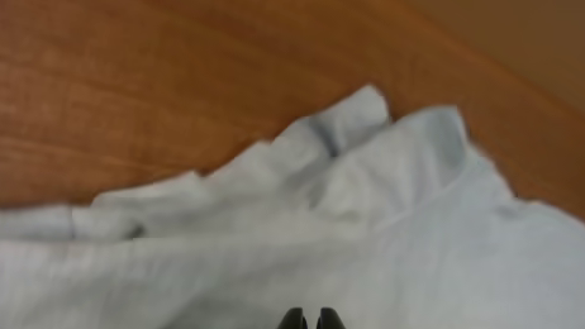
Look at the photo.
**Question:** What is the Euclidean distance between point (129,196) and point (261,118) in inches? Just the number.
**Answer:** 2.9

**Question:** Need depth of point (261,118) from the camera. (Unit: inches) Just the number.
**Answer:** 7.4

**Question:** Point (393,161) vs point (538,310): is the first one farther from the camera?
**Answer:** no

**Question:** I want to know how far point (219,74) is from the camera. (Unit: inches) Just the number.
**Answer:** 7.3

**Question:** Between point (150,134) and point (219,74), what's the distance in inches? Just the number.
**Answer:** 1.8

